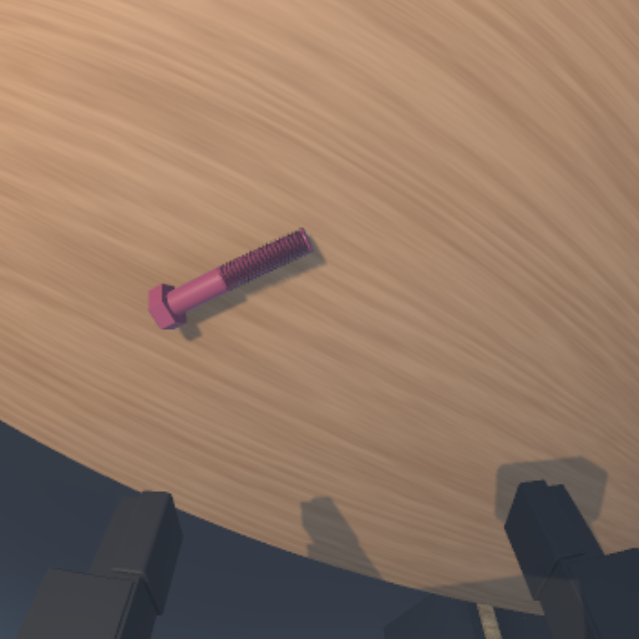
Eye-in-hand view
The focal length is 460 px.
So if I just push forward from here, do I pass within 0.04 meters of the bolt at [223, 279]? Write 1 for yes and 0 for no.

0

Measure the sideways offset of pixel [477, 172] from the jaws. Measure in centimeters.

6.1 right

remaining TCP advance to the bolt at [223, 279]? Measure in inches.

3.5

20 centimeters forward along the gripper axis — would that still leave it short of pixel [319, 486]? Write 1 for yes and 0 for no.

0

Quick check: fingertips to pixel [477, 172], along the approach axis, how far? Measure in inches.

4.0

